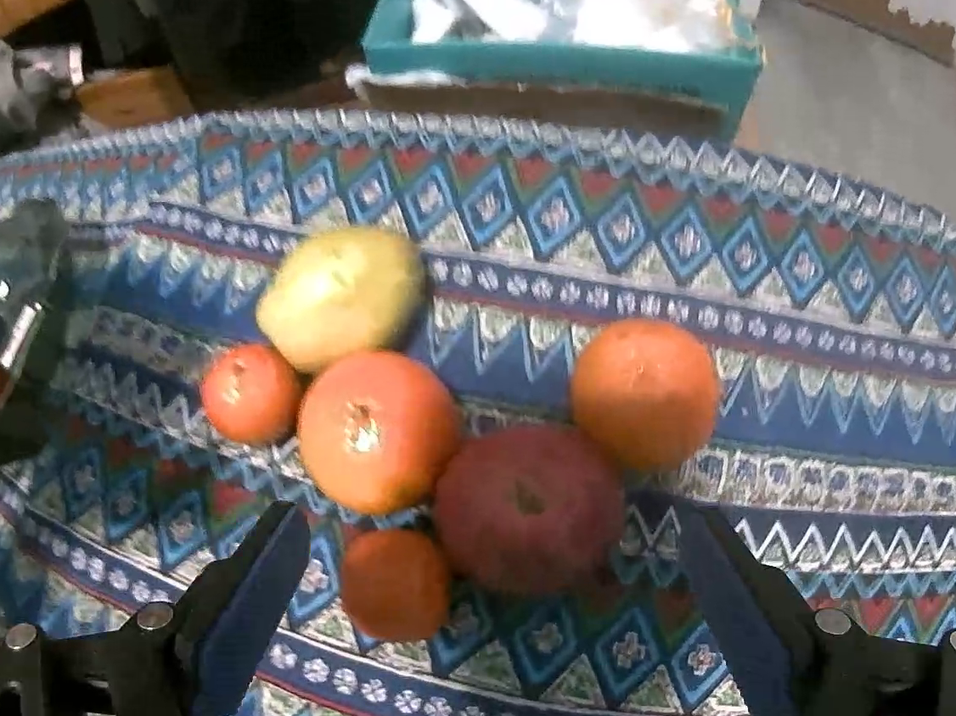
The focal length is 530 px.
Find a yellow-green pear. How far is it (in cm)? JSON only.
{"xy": [340, 298], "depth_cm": 21.0}
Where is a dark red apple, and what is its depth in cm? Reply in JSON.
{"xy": [528, 511], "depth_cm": 17.5}
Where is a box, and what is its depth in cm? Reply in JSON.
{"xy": [558, 61], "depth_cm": 38.1}
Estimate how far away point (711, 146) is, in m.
0.27
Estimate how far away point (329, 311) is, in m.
0.21
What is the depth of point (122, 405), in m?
0.24
